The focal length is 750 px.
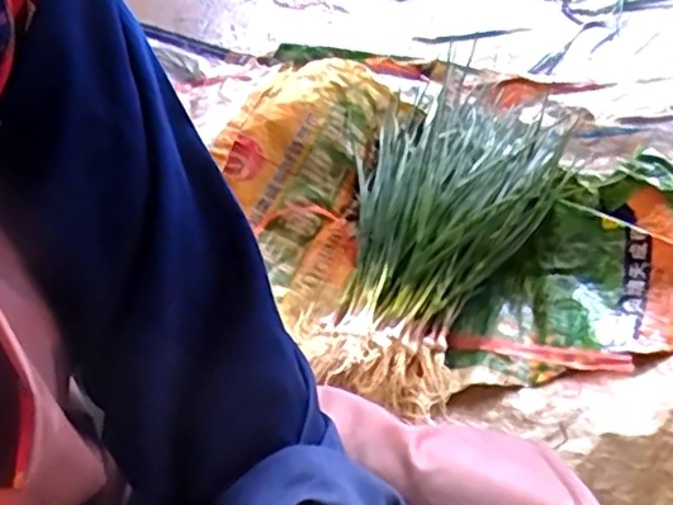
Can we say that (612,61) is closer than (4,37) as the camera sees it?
No

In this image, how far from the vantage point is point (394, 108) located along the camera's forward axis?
1.090 meters

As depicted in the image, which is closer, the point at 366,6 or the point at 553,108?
the point at 553,108

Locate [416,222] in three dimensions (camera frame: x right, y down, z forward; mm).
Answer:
(102, -38, 952)

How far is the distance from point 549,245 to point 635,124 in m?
0.231

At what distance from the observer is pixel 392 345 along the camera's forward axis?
85.4 cm

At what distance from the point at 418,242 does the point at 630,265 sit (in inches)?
10.01

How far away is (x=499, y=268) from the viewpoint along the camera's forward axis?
3.302 ft

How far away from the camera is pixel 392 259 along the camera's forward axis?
3.140 ft

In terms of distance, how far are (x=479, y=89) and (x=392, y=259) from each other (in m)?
0.372

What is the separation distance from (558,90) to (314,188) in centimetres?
42.0

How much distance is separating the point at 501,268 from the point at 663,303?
0.216m

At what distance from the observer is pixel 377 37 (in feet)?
4.521

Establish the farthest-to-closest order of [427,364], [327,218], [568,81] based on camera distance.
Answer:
[568,81] > [327,218] > [427,364]

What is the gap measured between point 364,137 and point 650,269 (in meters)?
0.421

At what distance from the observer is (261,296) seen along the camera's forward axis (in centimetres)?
33.9

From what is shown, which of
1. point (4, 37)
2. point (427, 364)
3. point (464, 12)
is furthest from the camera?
point (464, 12)

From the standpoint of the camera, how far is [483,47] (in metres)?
1.287

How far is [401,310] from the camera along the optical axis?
0.888m

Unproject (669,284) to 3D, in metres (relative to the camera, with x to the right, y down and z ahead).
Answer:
(0.388, 0.038, 0.871)

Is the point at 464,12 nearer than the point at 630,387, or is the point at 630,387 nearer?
the point at 630,387

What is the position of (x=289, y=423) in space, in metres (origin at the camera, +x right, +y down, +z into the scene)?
(-0.021, 0.078, 0.340)

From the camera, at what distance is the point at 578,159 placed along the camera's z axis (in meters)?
1.061
